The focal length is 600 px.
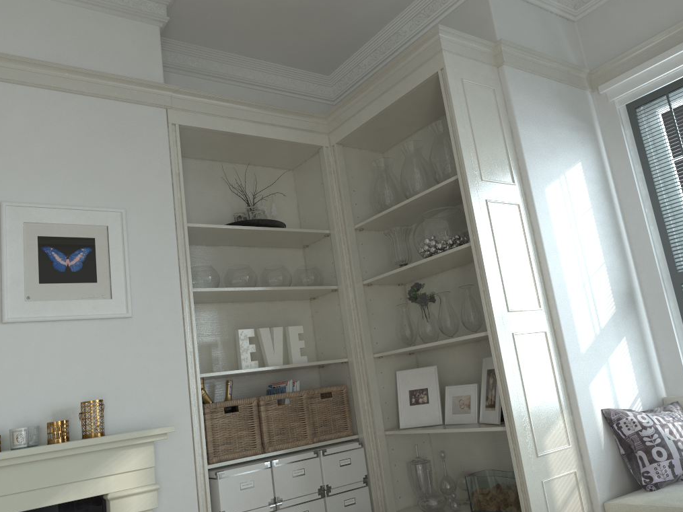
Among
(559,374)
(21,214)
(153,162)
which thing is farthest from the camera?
(153,162)

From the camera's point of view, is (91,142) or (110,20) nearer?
(91,142)

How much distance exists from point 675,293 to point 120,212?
2.77 metres

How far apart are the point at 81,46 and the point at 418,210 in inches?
72.7

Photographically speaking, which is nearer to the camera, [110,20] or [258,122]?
[110,20]

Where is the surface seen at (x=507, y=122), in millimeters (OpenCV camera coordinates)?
(821, -664, 2958)

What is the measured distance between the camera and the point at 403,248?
10.7ft

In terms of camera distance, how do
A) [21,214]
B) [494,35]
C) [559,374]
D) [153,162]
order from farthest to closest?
[494,35], [153,162], [559,374], [21,214]

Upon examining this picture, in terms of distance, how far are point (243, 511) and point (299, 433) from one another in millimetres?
489

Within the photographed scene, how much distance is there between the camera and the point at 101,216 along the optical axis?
104 inches

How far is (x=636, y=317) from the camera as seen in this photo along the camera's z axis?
3125mm

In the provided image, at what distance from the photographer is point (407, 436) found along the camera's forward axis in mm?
3279

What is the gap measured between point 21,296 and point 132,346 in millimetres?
486

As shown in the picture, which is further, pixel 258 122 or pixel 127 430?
pixel 258 122

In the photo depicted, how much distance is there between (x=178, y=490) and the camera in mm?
2543

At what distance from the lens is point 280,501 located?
2773 mm

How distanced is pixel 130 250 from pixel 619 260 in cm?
247

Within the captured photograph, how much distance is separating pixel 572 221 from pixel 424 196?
764mm

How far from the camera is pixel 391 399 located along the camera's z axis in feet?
10.8

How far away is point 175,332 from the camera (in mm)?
2711

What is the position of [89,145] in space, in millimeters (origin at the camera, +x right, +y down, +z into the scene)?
(-1141, -500, 2704)

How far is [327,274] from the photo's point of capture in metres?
3.49

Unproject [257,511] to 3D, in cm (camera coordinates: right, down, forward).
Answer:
(-38, 115, 268)
